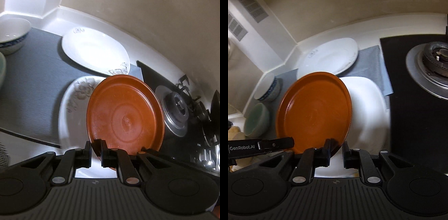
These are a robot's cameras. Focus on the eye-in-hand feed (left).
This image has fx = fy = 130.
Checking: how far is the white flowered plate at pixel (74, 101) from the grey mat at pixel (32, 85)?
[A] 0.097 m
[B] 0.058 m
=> [A] 0.097 m
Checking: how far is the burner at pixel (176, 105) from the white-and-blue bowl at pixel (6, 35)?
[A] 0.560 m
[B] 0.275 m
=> [A] 0.560 m
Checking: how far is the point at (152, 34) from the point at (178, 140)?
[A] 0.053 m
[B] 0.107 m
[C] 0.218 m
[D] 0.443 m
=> [D] 0.443 m
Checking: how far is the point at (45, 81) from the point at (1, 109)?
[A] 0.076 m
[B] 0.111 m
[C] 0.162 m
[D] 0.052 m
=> [B] 0.111 m
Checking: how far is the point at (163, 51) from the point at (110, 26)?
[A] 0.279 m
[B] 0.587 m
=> [A] 0.279 m
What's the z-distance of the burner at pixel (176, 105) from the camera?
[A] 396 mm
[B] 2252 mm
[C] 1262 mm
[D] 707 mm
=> [A] 396 mm
